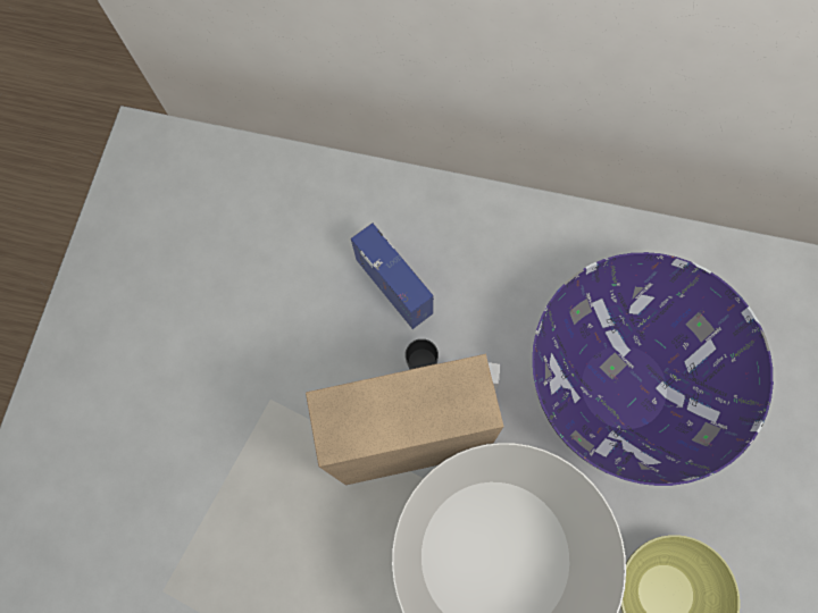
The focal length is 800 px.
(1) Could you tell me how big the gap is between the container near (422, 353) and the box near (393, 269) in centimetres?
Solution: 2.3cm
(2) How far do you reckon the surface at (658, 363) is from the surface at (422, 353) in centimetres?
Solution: 27.0cm
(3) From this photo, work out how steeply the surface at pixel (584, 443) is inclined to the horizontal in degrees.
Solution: 59°
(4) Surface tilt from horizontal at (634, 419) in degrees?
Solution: 0°
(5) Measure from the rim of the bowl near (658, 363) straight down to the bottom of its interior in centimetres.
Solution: 12.0cm
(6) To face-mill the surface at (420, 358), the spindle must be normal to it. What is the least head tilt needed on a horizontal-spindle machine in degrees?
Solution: 90°
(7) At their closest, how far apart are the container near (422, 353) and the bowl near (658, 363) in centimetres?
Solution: 11.2cm
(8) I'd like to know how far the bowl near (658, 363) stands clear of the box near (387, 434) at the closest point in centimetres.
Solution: 5.2cm
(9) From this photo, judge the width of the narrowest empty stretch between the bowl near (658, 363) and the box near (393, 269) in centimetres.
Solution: 12.2cm
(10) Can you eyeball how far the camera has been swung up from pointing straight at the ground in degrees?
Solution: 17°
